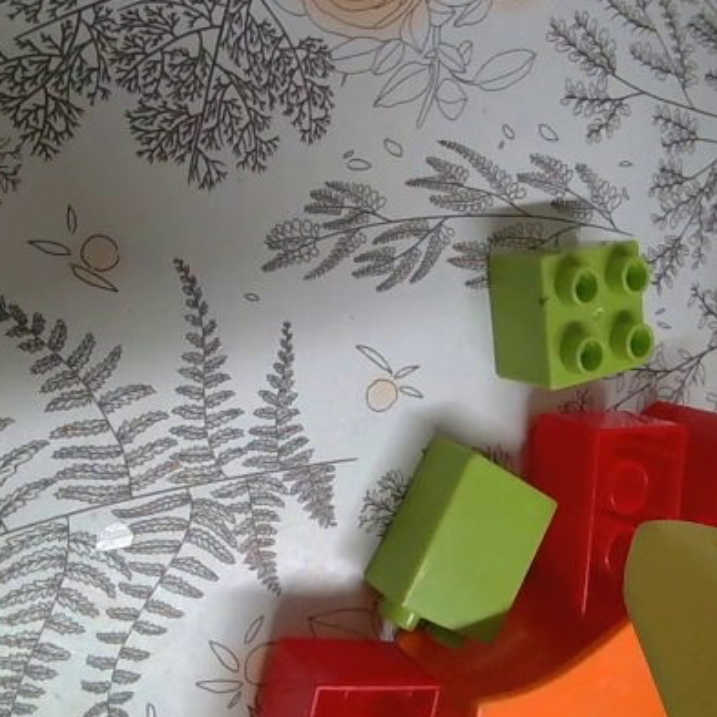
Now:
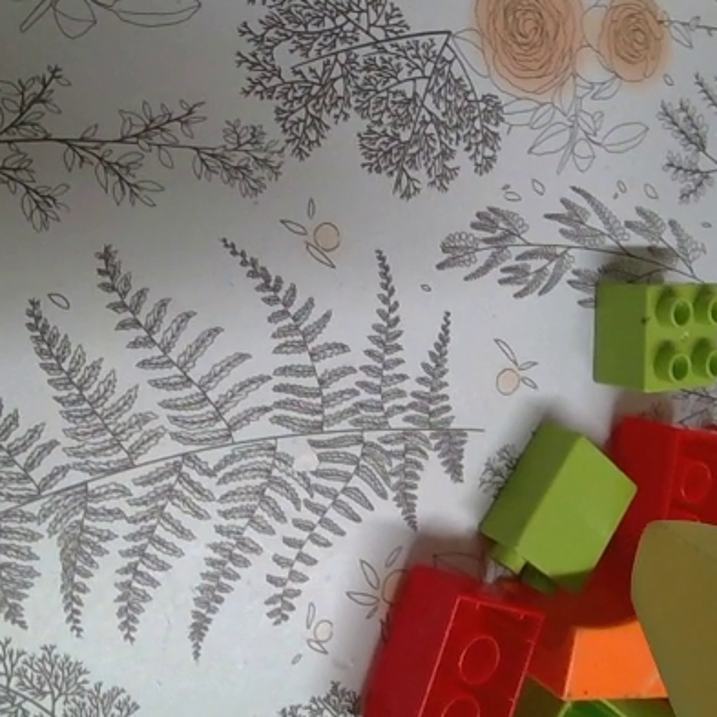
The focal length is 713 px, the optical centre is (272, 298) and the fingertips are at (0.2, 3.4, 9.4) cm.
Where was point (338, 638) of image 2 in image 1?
out of view
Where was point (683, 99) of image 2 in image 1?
[579, 12]
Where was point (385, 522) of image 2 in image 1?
[237, 591]
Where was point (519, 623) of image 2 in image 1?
[408, 700]
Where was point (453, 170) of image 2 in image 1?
[270, 142]
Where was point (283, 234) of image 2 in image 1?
[36, 258]
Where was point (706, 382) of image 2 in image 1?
[630, 364]
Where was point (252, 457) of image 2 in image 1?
[37, 544]
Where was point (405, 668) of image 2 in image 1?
out of view
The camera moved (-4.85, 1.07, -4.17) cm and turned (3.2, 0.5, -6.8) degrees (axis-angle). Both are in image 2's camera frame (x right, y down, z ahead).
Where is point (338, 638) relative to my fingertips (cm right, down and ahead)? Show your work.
Match in image 1: out of view, so can't triangulate
Depth by eye ≈ 19.1 cm
Right of the camera = (x - centre x) · depth / focal length = (338 - 272) · 19.1 / 713 = 1.8 cm
Down from the camera = (y - centre y) · depth / focal length = (638 - 298) · 19.1 / 713 = 9.1 cm
Offset = (right, down, depth) - fingertips = (1.8, 9.1, 19.1) - (0.2, 3.4, 9.4) = (1.6, 5.7, 9.7) cm
Would the fingertips close on that exact spot? no
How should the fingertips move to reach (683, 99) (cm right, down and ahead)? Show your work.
Match in image 1: (579, 12)
Lens distortion: small
Corrected for the turn = (579, 12) rotated by (-3.2, -0.5, 6.8) degrees = (595, 95)
Shift in x = 595 - 683 = -88 px
Pixels from centre = 595 - 272 = 323 px
Depth = (focal length · move right - pixels from centre · move ahead) / shift = (713 · (-4.85) - 323 · (-4.17)) / (-88) = (-3458.05 - (-1346.91)) / (-88) = -2111.14 / (-88) = 24.0 cm
Right of the camera ≈ 14.0 cm
Down from the camera ≈ -6.8 cm
Offset = (right, down, depth) - fingertips = (14.0, -6.8, 24.0) - (0.2, 3.4, 9.4) = (13.8, -10.2, 14.6) cm
Would the fingertips close on that exact spot? no
